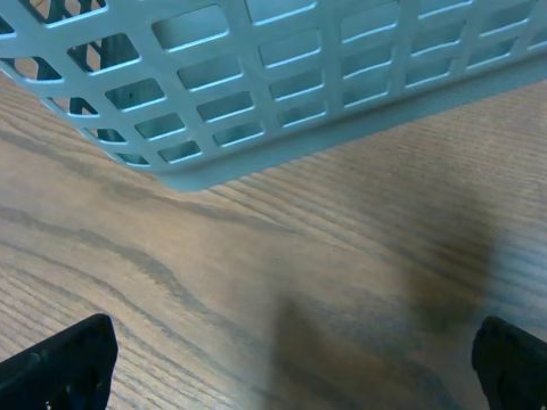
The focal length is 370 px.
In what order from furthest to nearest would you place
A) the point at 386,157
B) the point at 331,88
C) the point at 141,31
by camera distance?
the point at 386,157 → the point at 331,88 → the point at 141,31

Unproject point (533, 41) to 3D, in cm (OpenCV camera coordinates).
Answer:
(14.1, -8.9, 19.2)

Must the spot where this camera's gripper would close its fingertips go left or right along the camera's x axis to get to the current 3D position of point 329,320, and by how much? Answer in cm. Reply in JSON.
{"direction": "right", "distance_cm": 2.6}

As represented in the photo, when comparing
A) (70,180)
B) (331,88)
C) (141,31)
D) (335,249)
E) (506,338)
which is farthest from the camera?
(70,180)

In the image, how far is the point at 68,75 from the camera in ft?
0.475

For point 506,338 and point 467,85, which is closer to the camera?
point 506,338

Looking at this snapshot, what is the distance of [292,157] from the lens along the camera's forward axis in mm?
243

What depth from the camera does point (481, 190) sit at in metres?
0.207

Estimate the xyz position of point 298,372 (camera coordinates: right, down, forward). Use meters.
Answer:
(0.012, 0.083, 0.182)

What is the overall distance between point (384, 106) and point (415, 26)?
0.060 m

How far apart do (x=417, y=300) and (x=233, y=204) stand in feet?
0.406

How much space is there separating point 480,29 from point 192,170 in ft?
0.554

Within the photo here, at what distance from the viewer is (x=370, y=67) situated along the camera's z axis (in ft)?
0.594

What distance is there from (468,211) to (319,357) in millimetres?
115

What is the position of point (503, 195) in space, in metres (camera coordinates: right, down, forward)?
(0.131, -0.006, 0.203)

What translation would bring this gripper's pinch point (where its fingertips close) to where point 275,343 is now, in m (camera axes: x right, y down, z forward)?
(-0.003, 0.038, 0.096)

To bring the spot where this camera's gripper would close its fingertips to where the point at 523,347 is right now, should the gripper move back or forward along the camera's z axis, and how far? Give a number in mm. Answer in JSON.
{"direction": "back", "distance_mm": 22}

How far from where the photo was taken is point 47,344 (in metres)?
0.077

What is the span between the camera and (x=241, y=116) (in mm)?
184

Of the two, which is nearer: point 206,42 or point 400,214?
point 206,42

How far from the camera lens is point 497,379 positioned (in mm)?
82

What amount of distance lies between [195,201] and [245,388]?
120 millimetres

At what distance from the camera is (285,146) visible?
22.6 cm

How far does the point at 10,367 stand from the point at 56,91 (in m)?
0.118

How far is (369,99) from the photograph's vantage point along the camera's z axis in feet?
0.649

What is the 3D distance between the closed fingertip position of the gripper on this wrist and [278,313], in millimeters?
106

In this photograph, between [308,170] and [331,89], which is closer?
[331,89]
